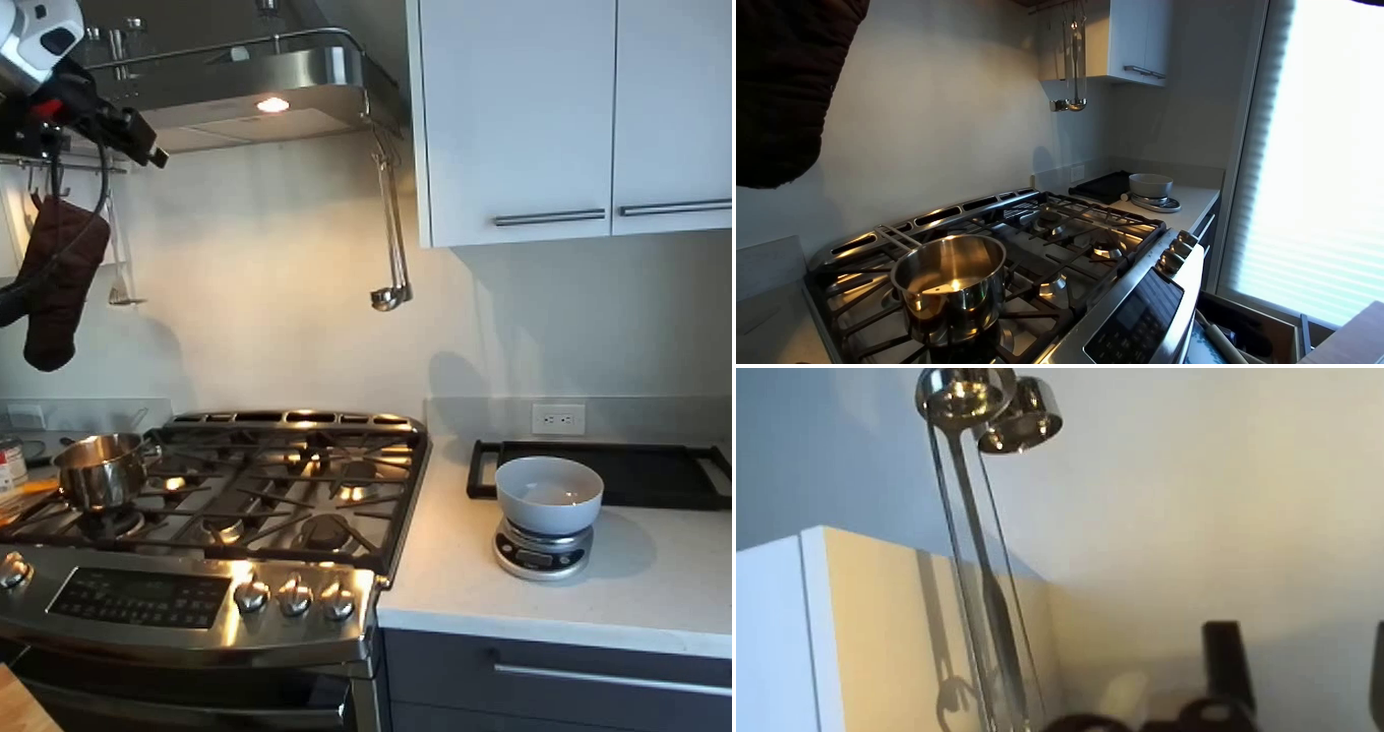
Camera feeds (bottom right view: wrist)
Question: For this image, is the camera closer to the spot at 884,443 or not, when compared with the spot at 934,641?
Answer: No

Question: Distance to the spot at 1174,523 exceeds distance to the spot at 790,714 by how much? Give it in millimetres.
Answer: It's 262 mm farther away.

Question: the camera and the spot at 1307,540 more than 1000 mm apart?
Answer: No

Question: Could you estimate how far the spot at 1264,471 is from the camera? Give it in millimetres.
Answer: It's roughly 773 mm from the lens.

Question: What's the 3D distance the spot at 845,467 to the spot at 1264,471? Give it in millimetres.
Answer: Roughly 496 mm in a straight line.

